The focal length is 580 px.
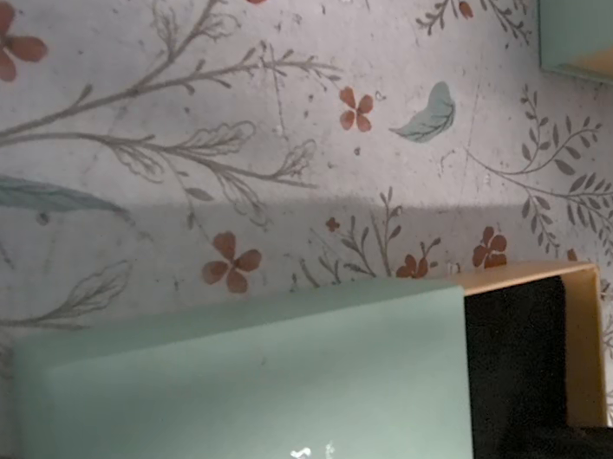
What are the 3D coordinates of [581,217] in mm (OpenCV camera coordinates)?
(110, -4, 217)

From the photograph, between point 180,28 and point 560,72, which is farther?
point 560,72

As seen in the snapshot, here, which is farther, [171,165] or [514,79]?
[514,79]

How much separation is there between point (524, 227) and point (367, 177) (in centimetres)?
7.0

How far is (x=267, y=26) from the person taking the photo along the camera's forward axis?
0.502 ft

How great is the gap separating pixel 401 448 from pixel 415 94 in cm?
10.0

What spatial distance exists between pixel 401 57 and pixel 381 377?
95mm

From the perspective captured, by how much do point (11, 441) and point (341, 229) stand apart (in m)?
0.09

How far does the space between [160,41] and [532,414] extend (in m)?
0.14

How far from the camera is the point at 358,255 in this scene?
165 mm

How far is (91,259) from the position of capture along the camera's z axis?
132mm

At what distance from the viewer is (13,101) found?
0.13 m

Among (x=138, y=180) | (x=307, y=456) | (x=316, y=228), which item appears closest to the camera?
(x=307, y=456)

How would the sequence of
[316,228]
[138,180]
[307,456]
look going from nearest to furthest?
1. [307,456]
2. [138,180]
3. [316,228]

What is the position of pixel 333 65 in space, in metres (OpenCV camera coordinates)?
(0.009, -0.042, 0.162)

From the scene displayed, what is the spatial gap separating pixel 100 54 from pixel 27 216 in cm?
3.5

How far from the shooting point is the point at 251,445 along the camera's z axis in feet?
0.35

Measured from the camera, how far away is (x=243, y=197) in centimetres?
14.9

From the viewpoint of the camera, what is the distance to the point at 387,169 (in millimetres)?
170

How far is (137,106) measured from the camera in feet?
0.45

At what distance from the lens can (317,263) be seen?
0.16 m

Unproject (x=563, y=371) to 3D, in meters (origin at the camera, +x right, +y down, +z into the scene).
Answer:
(0.080, 0.041, 0.168)
